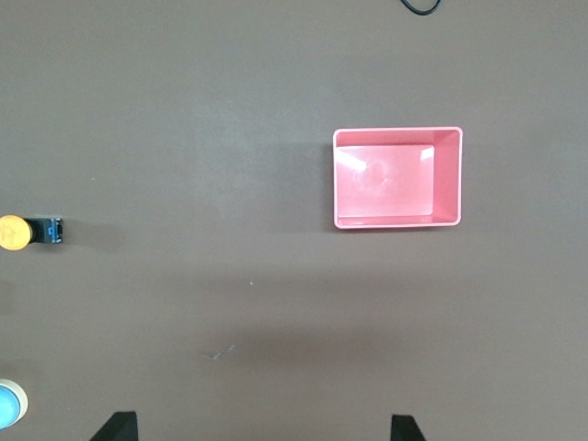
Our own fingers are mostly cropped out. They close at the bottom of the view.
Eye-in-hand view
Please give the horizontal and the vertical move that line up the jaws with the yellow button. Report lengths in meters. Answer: 0.298 metres left and 0.065 metres up
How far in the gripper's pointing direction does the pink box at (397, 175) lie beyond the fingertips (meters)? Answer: ~0.401 metres
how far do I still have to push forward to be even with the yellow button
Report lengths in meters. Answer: ~0.318 metres
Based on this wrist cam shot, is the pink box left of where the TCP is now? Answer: no
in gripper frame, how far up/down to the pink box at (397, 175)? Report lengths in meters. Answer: 0.133 metres up
